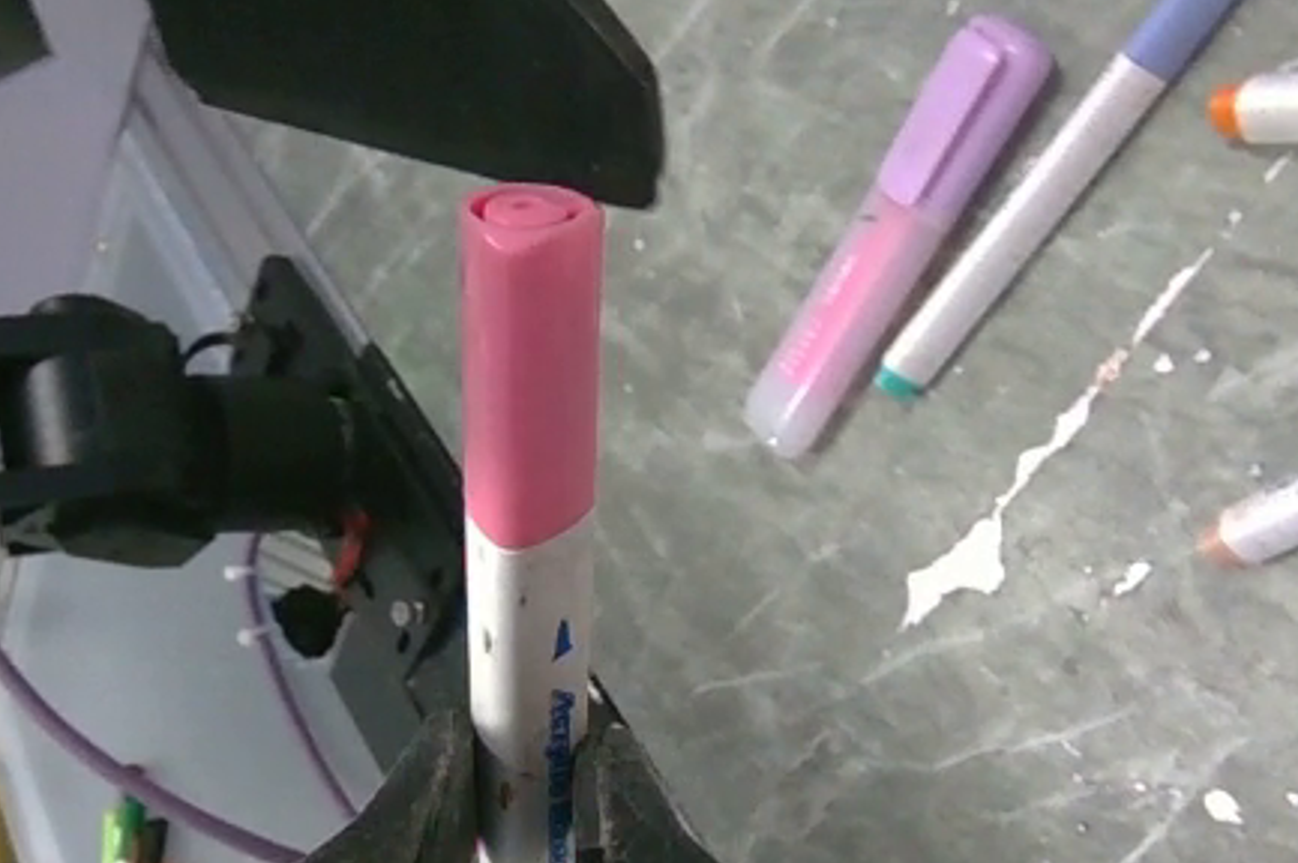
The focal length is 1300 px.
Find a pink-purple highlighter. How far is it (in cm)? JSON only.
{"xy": [996, 67], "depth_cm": 29.0}
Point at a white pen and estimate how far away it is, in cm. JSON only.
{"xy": [529, 226], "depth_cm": 10.4}
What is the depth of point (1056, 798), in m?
0.308
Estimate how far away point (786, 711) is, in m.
0.371
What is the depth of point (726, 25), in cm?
37.3
